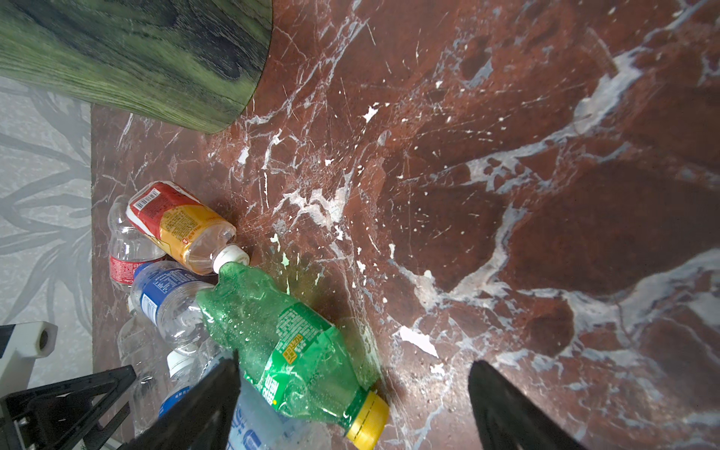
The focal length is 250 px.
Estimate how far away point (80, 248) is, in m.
0.598
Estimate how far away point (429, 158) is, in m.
0.171
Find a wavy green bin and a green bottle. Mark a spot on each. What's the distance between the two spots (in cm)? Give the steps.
Wavy green bin: at (168, 60), depth ~ 21.2 cm
Green bottle: at (296, 364), depth ~ 16.1 cm
Difference in the image plane ~ 24.3 cm
Depth difference = 21.2 - 16.1 = 5.1 cm
Distance = sqrt(difference in the image plane**2 + depth difference**2) = sqrt(24.3**2 + 5.1**2) = 24.8 cm
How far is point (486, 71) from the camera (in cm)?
15.4
